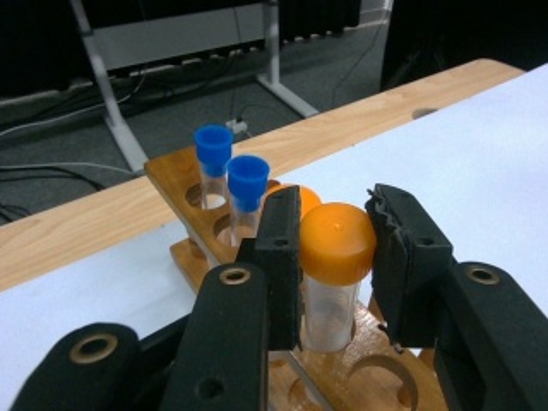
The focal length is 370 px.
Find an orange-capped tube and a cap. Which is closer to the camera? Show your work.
Orange-capped tube: at (338, 242), depth ~ 8.3 cm
Cap: at (211, 136), depth ~ 16.2 cm
Compare the depths: 8.3 < 16.2
Closer to the camera: orange-capped tube
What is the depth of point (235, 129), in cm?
153.2
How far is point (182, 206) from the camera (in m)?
0.182
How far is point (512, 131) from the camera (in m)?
0.413
